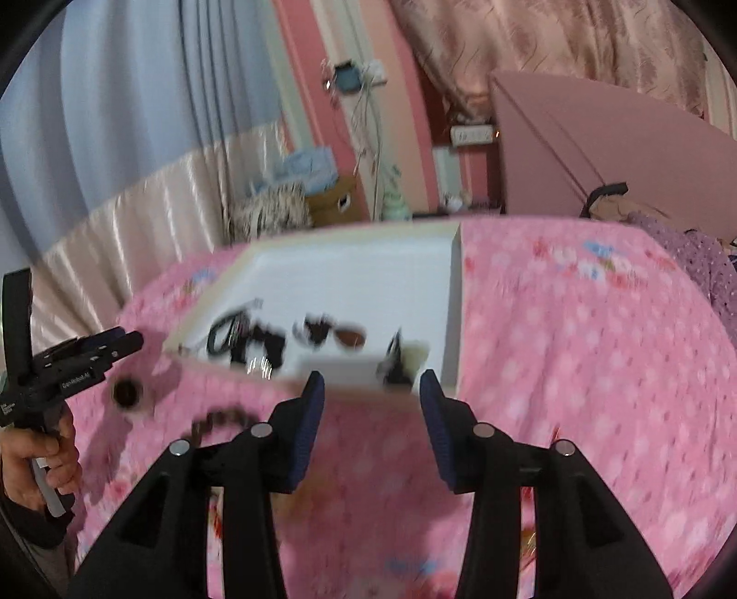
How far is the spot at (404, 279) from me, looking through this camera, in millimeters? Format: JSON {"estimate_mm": 323}
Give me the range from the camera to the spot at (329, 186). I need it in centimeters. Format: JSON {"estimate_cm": 88.0}
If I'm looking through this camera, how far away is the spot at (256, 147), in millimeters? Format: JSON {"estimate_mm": 901}
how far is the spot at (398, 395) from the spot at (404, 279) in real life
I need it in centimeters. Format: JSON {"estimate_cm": 16.8}
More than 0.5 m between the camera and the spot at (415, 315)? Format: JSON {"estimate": false}
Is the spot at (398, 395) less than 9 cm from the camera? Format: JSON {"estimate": false}
